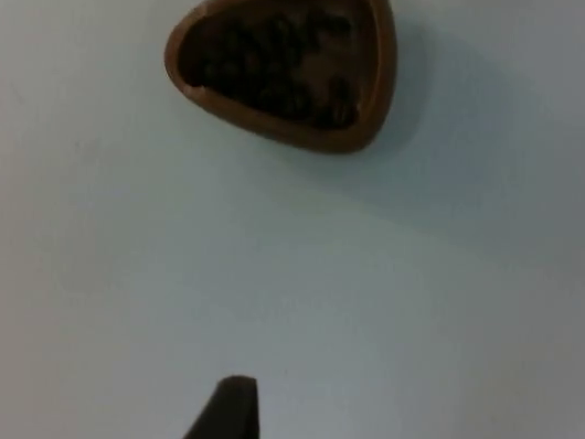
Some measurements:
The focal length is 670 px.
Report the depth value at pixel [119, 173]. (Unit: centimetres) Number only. 29.4
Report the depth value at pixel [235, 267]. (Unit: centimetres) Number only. 29.1
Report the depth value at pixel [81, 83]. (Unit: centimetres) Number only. 29.7
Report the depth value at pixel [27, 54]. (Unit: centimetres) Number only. 29.8
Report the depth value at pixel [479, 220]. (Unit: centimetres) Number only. 29.1
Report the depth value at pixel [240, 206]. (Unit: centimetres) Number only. 29.3
